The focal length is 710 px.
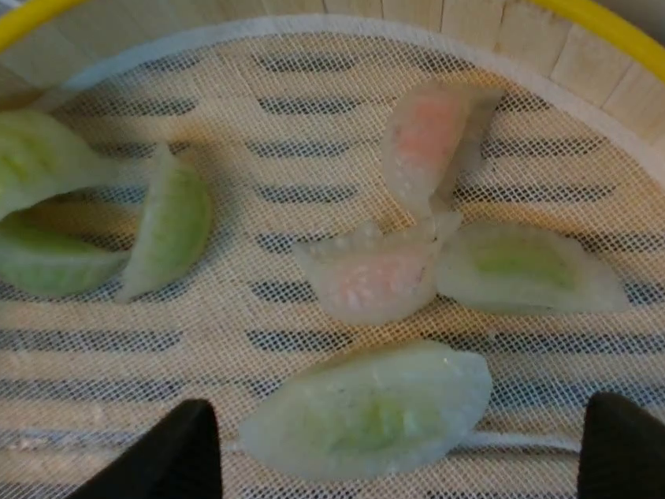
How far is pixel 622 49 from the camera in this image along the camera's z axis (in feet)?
0.567

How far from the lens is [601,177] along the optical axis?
196 millimetres

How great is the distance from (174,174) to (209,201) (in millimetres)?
12

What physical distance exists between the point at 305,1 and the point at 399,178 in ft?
0.184

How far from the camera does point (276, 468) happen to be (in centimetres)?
18.4

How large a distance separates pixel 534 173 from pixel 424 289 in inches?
1.83

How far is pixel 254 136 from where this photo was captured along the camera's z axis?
204 mm

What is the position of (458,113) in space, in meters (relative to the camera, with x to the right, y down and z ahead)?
(0.034, -0.037, 0.192)

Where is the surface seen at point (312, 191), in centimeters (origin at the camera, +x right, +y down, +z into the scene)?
(-0.6, -1.6, 20.2)

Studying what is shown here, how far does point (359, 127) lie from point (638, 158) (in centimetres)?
7.8

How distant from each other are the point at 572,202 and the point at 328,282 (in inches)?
2.78

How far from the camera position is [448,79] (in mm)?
201

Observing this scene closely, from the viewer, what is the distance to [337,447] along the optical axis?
7.00 inches

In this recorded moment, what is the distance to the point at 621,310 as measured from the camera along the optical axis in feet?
0.619

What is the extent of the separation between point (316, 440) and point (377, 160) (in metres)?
0.078

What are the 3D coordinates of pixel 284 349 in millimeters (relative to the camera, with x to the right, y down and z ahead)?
(-13, 27, 195)

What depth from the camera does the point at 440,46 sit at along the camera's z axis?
201 millimetres

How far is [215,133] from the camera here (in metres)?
0.204
